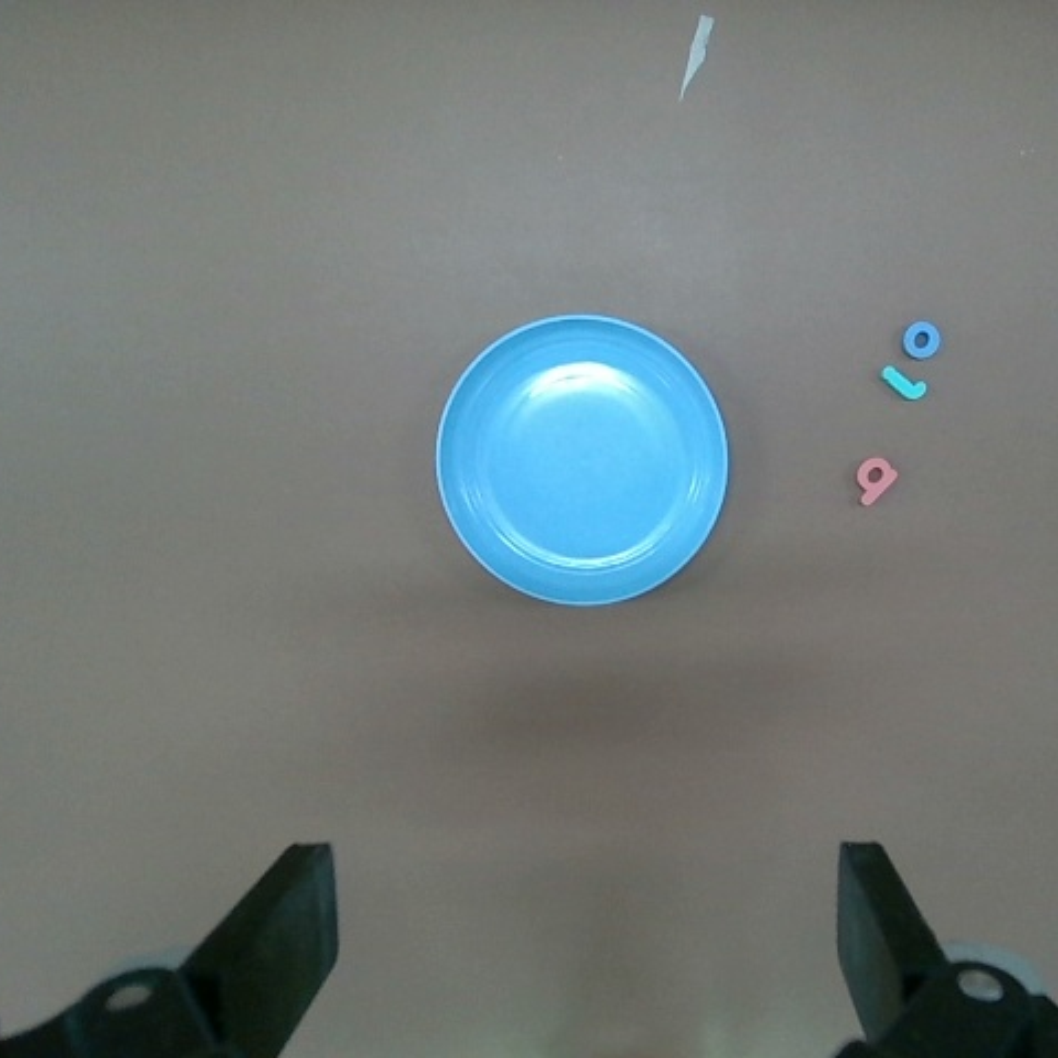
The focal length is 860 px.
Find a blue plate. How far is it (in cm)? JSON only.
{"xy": [585, 461], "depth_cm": 60.0}
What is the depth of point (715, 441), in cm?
58.3
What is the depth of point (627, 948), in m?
0.672
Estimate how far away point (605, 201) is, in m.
0.574
